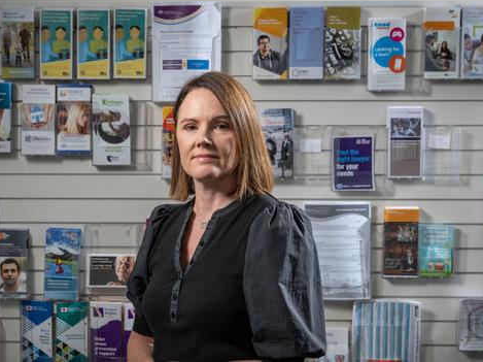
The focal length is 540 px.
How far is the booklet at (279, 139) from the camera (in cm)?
284.2
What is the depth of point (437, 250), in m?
2.846
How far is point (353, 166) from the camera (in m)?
2.840
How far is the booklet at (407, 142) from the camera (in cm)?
282.2
